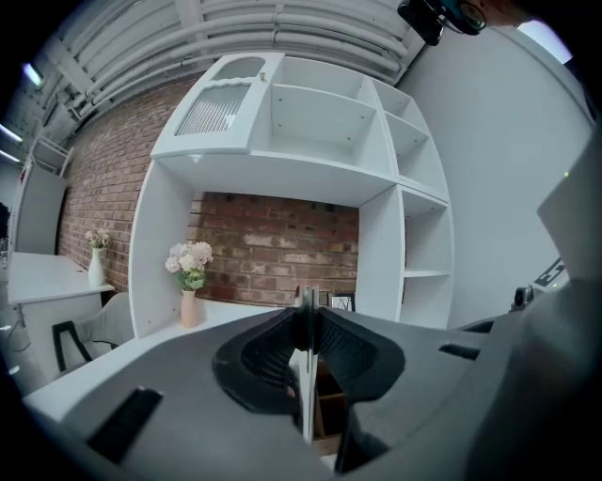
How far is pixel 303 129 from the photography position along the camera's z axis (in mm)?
532

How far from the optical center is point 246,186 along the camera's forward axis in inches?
18.11

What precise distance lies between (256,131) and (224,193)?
355mm

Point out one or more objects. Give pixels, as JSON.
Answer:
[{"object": "container", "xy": [332, 399]}]

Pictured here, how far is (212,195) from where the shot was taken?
567 millimetres

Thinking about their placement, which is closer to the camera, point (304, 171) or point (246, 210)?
point (304, 171)

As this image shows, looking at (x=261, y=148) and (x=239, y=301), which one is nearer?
(x=261, y=148)

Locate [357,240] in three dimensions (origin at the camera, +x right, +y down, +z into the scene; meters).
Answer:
(0.262, 0.006, 0.641)

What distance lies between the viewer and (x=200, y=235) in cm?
54.6

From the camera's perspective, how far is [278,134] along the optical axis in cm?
56.9

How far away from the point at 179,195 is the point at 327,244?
0.613m

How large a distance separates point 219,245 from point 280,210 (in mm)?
302

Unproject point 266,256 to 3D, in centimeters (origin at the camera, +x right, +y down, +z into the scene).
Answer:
(-14.7, 7.2, 57.7)

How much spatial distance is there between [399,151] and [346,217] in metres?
0.450

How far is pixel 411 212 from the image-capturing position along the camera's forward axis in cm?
50.4

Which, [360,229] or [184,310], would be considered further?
[360,229]

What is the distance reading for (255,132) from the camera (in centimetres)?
30.8

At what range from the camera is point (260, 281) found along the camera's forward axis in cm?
56.3
